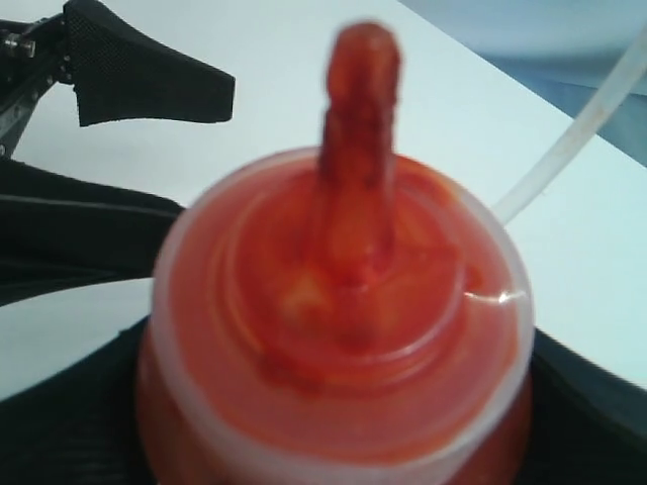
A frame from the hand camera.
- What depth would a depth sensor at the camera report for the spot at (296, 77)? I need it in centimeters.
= 52.4
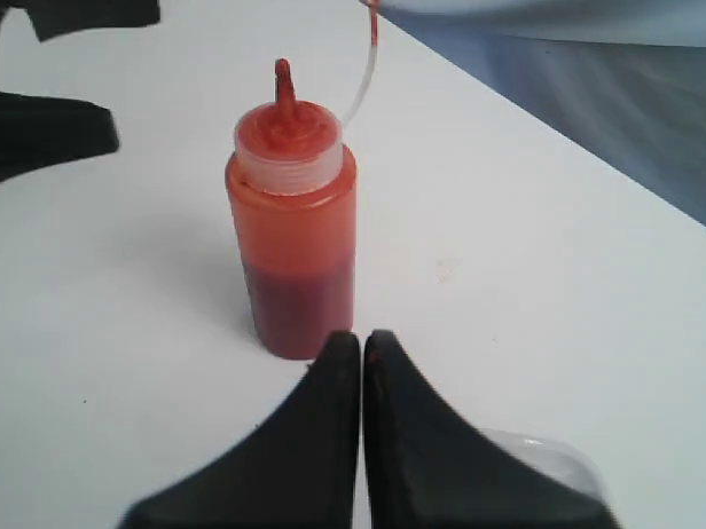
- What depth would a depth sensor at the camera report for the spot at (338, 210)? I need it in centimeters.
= 29.3
